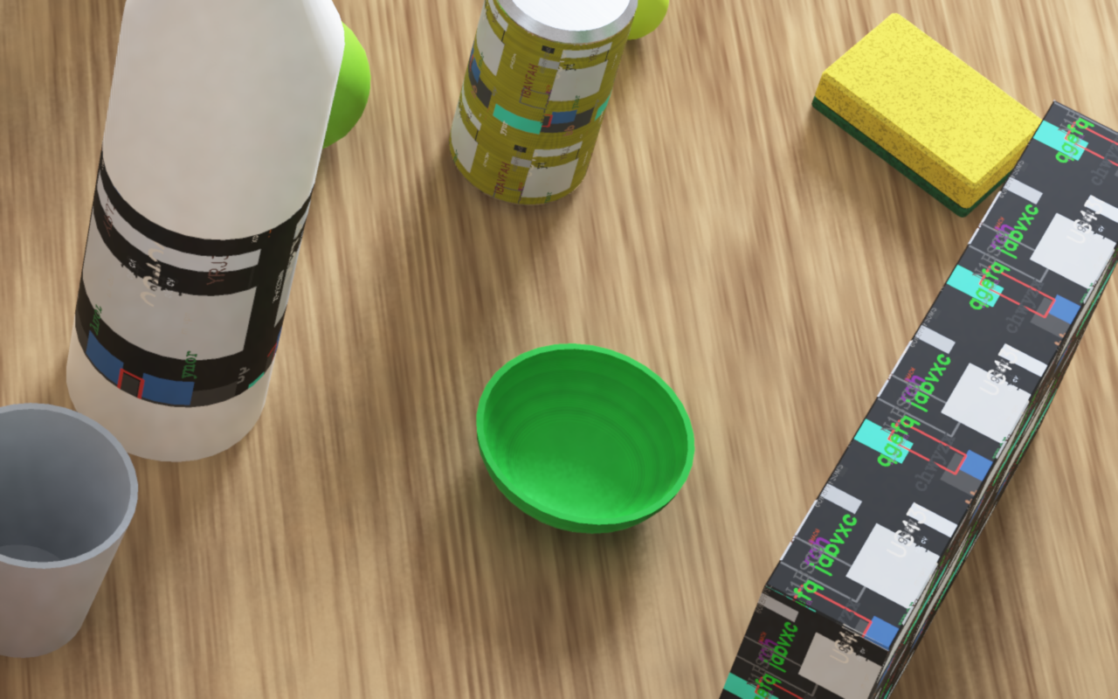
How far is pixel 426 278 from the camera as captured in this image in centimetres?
192.4

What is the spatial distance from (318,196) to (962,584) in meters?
0.341

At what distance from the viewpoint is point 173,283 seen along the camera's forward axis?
68.48 inches

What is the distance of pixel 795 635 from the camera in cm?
162.7

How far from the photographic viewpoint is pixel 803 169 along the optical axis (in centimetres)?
200.6

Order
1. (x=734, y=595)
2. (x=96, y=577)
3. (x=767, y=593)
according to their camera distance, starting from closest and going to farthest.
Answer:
(x=767, y=593)
(x=96, y=577)
(x=734, y=595)

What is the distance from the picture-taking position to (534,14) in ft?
6.125

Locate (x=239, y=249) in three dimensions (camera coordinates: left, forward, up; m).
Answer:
(0.129, 1.724, 0.040)

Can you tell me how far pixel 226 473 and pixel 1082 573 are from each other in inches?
15.06

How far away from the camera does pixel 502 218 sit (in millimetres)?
1954

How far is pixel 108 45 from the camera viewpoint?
6.468 ft

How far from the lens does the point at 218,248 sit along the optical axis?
1721 millimetres

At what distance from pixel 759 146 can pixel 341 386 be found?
257 millimetres

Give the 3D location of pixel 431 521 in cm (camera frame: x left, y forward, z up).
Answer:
(5.5, 184.4, -7.4)

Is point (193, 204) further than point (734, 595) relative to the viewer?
No

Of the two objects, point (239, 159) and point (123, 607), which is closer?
point (239, 159)

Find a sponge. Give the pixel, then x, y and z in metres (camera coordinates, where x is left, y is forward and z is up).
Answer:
(926,114), at (-0.173, 2.008, 0.111)

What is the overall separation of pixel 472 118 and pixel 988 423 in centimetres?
35.2
